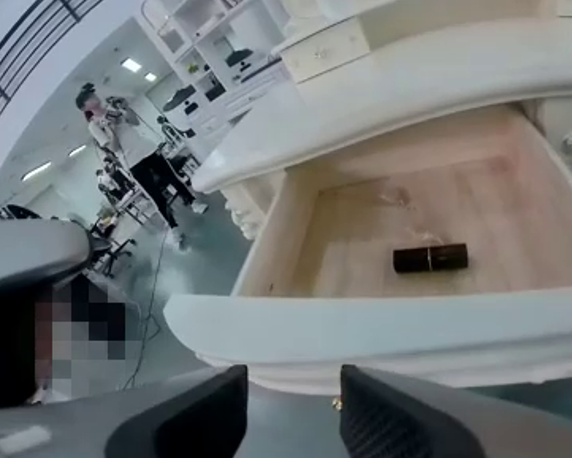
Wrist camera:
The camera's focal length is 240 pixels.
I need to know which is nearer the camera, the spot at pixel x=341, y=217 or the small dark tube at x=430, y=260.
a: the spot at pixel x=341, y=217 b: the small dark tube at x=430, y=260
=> b
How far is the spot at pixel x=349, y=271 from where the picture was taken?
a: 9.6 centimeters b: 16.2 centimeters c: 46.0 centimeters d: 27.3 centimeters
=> d
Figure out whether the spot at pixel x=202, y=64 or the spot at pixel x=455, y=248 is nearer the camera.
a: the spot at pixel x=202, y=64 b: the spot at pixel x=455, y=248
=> b
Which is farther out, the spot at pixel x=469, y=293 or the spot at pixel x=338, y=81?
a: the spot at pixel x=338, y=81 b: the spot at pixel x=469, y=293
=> a
